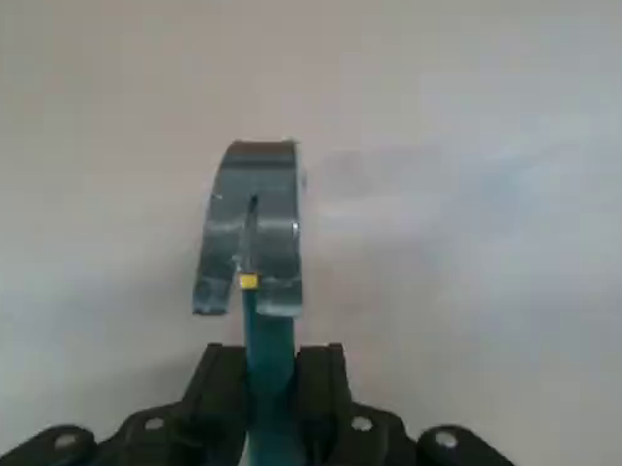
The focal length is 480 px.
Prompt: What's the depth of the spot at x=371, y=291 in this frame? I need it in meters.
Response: Its depth is about 0.220 m.

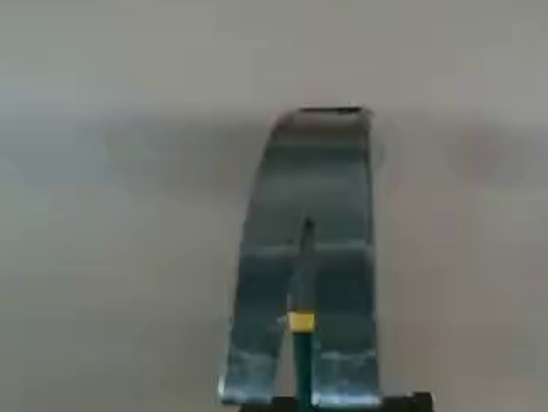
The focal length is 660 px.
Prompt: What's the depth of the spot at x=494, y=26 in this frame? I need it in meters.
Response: Its depth is about 0.227 m.

